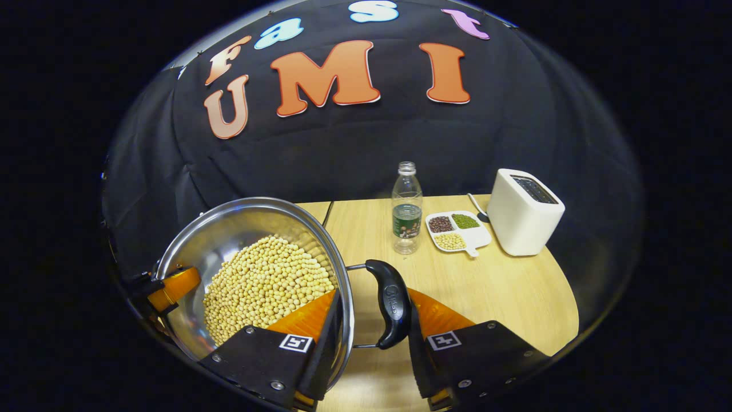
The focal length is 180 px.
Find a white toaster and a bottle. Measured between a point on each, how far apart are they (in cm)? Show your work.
White toaster: pixel (514, 202), depth ≈ 29.9 cm
Bottle: pixel (408, 189), depth ≈ 32.2 cm
Difference across the image ≈ 24.9 cm
Depth difference = 32.2 - 29.9 = 2.3 cm
Total distance = sqrt(difference across the image^2 + depth difference^2) = sqrt(24.9^2 + 2.3^2) = 25.0 cm
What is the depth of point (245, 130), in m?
0.49
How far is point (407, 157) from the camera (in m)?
0.60
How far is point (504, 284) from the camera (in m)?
0.26
